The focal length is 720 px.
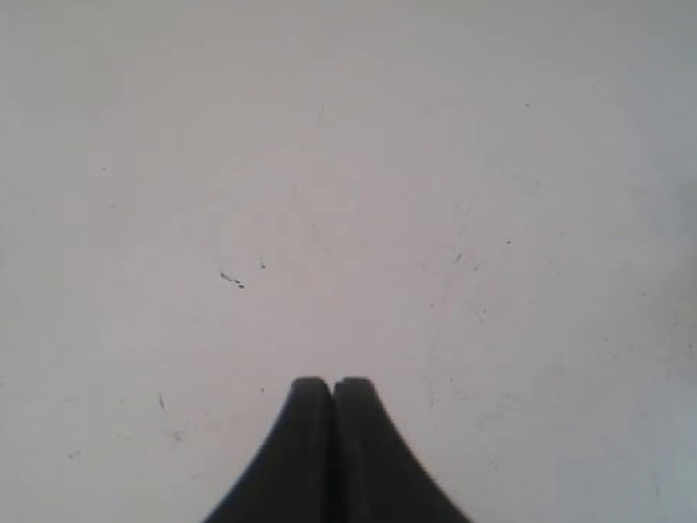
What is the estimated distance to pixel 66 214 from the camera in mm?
342

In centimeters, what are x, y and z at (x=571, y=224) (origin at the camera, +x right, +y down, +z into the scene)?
(11.4, -1.9, 37.5)

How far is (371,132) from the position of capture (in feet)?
1.392

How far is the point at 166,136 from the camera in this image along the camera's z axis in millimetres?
402

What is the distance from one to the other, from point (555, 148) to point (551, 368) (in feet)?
0.572

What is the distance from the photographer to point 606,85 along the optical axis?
1.628ft

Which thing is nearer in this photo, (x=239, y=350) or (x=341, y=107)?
(x=239, y=350)

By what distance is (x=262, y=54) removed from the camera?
1.602 feet

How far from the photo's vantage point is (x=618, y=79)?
503 mm

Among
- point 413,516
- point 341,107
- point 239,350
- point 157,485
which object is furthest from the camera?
point 341,107

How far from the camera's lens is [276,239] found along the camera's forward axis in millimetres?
343

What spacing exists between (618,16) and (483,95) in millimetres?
195

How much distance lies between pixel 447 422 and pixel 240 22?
363 millimetres

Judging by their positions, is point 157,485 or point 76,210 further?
point 76,210

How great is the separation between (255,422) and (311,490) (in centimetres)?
18.6

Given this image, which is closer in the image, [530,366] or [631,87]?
[530,366]

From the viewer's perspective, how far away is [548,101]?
0.471 meters

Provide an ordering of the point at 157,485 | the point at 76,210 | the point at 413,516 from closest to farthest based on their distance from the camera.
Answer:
the point at 413,516 < the point at 157,485 < the point at 76,210

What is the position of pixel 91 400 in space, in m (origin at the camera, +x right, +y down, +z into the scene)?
(-0.094, 0.051, 0.264)

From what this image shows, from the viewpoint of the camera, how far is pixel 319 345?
0.968 feet

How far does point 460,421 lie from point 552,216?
14.8cm

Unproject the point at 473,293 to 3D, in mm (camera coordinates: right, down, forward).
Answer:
(56, 14, 328)

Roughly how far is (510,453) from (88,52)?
37.0cm
